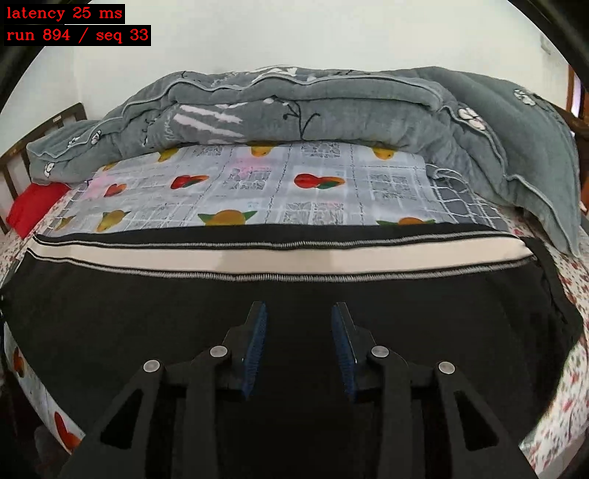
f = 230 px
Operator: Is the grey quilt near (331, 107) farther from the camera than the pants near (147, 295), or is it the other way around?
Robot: the grey quilt
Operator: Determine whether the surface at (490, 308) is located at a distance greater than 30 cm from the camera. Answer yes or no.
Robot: no
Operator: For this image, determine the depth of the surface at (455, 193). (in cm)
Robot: 32.6 cm
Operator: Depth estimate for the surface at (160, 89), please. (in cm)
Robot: 41.7 cm
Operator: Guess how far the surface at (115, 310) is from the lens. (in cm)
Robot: 16.6 cm
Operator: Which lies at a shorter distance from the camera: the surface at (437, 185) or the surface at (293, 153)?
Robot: the surface at (437, 185)
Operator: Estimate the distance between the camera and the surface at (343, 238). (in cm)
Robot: 22.7 cm
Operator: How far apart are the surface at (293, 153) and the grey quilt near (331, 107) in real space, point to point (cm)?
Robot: 11.9 cm
